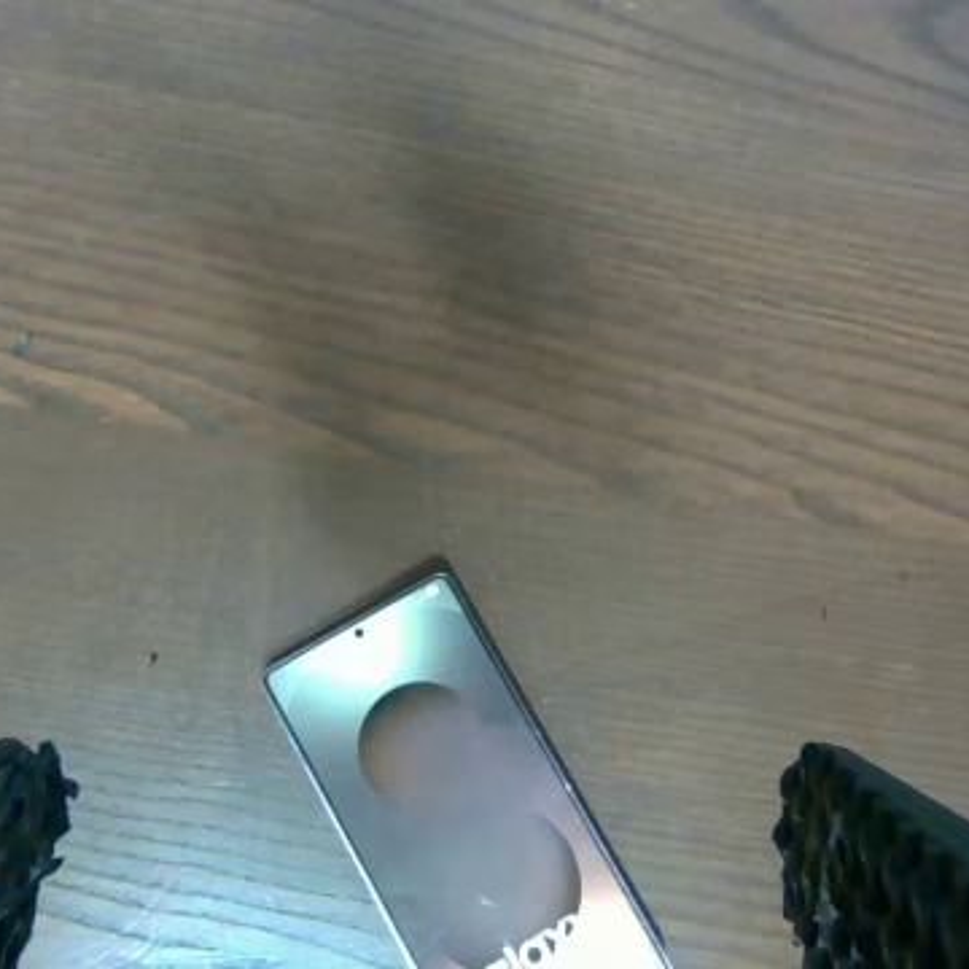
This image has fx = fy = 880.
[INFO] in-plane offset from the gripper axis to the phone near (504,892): 1.1in right, then 7.6in down
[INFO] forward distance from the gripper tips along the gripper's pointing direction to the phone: 5.7in
